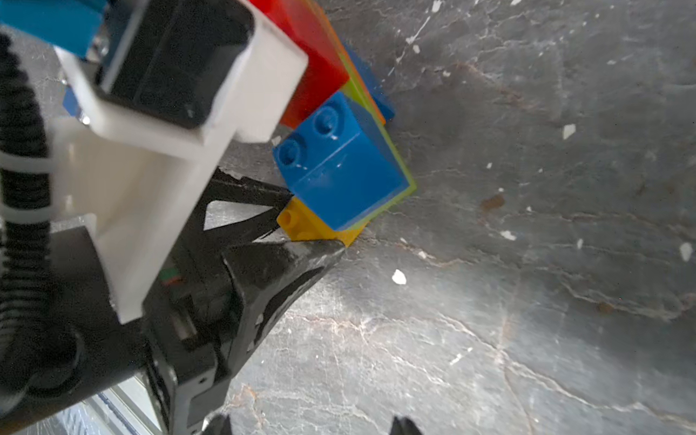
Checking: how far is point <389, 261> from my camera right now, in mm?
202 mm.
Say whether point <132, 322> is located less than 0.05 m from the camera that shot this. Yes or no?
No.
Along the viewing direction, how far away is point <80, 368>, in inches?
4.2 in.
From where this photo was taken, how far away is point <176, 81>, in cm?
7.7 cm.
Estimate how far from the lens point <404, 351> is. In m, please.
0.197 m.
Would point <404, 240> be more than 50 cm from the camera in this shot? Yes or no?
No.
